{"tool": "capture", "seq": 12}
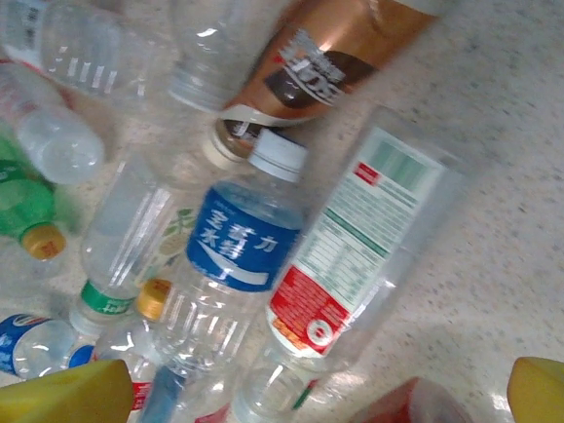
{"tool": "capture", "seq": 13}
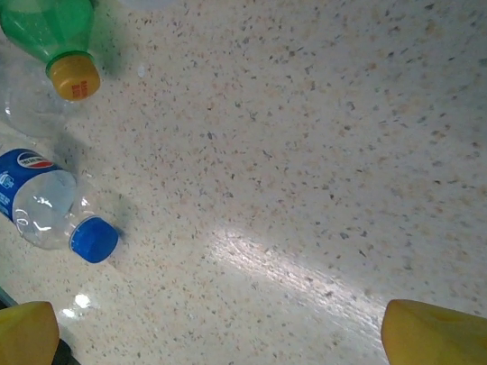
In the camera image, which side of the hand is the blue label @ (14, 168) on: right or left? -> left
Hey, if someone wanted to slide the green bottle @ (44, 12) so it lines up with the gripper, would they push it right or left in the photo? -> right
